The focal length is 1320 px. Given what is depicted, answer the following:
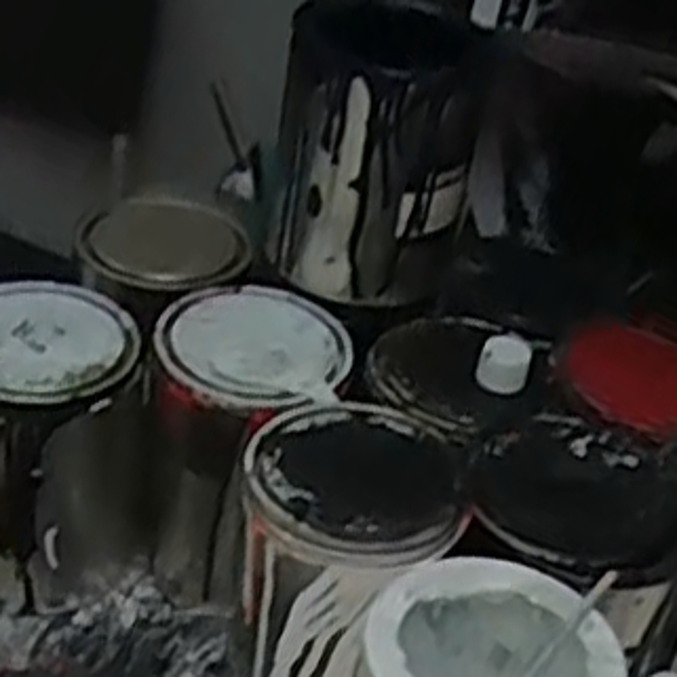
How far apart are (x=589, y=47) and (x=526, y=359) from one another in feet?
0.566

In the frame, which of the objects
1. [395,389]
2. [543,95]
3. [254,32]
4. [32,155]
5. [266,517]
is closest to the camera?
[266,517]

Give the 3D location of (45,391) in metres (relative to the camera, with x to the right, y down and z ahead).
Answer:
(-0.143, 0.026, 0.645)

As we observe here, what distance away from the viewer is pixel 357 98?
26.33 inches

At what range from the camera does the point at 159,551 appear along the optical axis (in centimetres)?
73.8

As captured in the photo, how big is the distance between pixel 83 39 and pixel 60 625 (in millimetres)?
644

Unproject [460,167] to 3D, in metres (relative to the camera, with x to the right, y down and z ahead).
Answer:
(0.065, -0.090, 0.703)

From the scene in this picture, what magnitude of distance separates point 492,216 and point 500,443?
258 millimetres

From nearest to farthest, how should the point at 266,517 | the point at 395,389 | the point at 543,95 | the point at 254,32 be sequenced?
the point at 266,517 < the point at 395,389 < the point at 543,95 < the point at 254,32

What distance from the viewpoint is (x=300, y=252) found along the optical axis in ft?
2.392

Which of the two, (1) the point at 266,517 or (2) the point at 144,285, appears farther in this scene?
(2) the point at 144,285

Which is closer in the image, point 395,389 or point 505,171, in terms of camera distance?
point 395,389

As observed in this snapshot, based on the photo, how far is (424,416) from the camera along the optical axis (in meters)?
0.662

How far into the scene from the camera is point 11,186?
1342mm

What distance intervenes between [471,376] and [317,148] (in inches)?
5.70

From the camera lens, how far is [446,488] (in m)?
0.621

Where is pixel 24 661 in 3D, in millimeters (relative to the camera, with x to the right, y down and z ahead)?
(-165, 169, 690)

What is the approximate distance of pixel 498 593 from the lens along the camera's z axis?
1.911ft

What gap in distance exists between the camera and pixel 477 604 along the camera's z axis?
0.591 m

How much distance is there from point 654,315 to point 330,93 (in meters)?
0.246

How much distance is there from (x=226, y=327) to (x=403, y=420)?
4.41 inches

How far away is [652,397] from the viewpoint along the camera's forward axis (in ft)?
2.227

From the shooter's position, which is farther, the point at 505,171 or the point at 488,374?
the point at 505,171
